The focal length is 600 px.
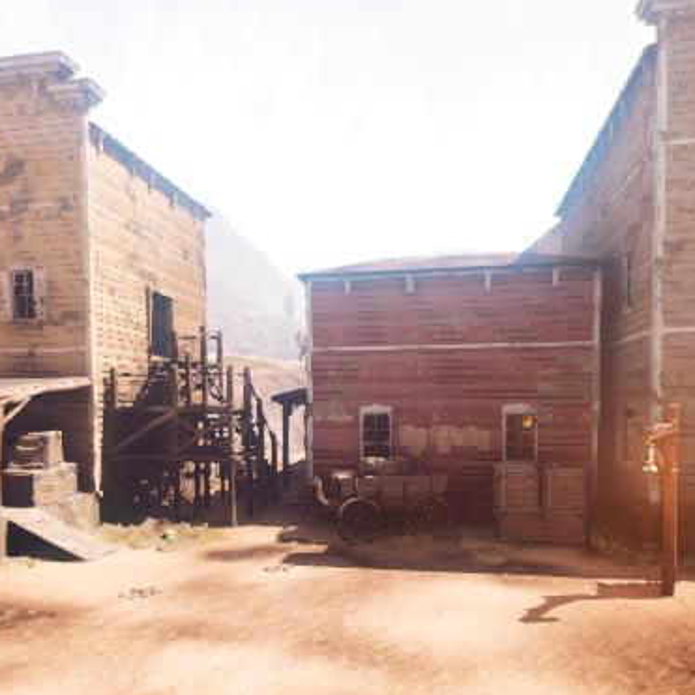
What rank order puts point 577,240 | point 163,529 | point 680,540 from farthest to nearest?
point 577,240 → point 163,529 → point 680,540

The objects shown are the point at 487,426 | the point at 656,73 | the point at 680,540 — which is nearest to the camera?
the point at 680,540

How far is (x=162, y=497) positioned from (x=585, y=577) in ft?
47.1

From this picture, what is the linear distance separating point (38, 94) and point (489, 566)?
17.1 metres

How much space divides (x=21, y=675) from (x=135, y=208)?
1528cm

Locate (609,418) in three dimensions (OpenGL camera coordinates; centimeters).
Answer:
(737, -212, -1681)

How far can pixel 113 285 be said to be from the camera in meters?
18.1

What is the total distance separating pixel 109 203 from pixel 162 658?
1414cm

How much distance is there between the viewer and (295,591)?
10611mm

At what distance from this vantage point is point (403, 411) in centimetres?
1705

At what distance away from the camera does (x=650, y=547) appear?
1299cm

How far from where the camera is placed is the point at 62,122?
17443 mm

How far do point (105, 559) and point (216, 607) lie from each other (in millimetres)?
4413

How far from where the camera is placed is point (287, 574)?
1165 cm

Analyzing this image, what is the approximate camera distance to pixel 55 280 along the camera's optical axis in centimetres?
1708

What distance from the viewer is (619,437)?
1579 cm

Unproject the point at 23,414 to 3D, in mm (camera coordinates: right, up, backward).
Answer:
(-9261, -2033, -16916)

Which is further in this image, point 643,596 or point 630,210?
point 630,210

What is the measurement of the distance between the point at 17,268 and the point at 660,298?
16.6 metres

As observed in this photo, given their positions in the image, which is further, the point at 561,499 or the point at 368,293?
the point at 368,293

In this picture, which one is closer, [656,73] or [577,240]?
[656,73]

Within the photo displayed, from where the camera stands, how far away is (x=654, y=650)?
25.9ft

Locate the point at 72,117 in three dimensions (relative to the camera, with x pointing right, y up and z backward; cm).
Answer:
(-755, 611, -1742)
